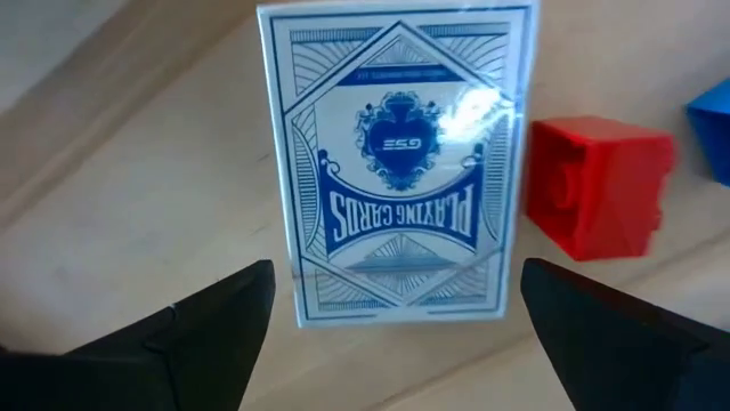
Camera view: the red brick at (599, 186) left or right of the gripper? My answer: right.
